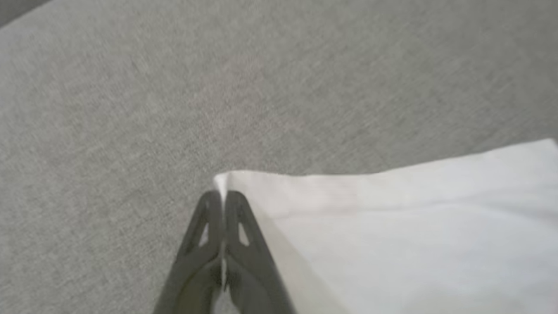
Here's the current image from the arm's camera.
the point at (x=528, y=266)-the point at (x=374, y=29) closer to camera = the point at (x=528, y=266)
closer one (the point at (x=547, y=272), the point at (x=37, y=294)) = the point at (x=37, y=294)
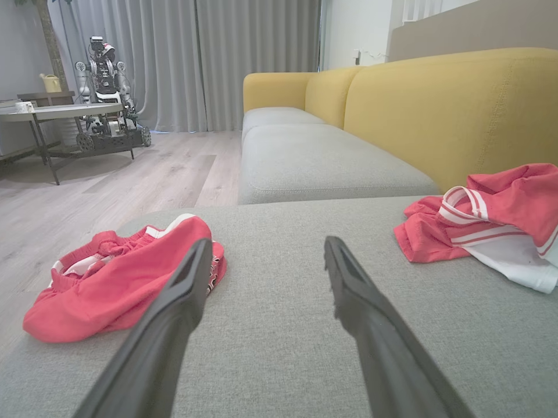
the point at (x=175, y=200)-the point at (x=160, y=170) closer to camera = the point at (x=175, y=200)
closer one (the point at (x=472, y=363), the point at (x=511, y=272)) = the point at (x=472, y=363)
